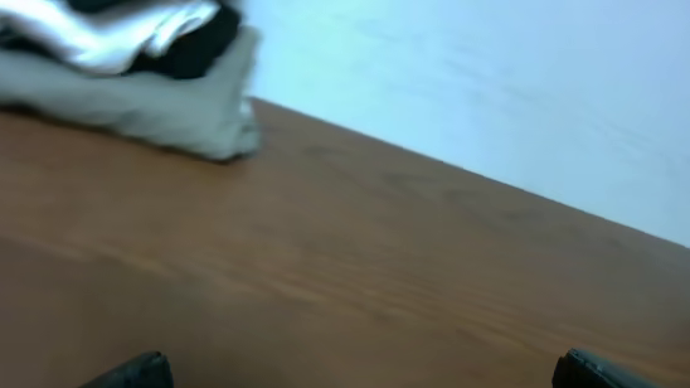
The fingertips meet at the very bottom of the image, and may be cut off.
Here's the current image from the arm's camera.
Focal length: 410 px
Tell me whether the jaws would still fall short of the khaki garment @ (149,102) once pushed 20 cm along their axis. yes
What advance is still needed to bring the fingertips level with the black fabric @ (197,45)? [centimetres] 37.2
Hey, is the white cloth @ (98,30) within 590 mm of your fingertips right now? yes
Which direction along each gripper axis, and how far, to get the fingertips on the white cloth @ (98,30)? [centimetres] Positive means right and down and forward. -21.8, -7.1, 29.7
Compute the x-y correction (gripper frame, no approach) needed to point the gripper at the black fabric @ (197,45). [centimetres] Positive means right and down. -16.8, -5.6
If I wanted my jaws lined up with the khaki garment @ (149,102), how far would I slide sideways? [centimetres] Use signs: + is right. -20.2
